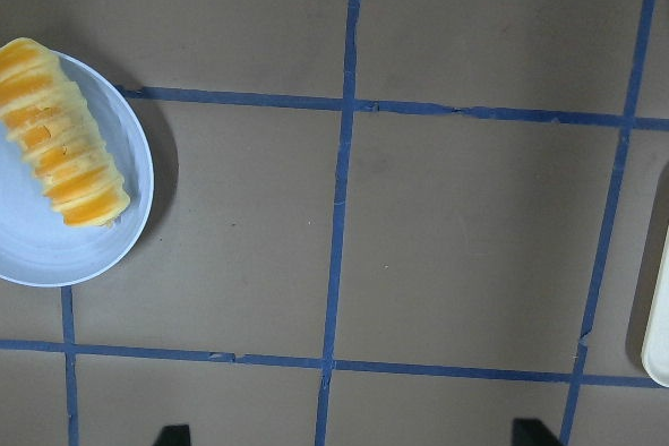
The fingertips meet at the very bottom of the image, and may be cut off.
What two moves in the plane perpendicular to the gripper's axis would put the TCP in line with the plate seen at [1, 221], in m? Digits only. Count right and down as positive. (-0.288, -0.049)
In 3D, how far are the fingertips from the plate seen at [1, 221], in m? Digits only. 0.429
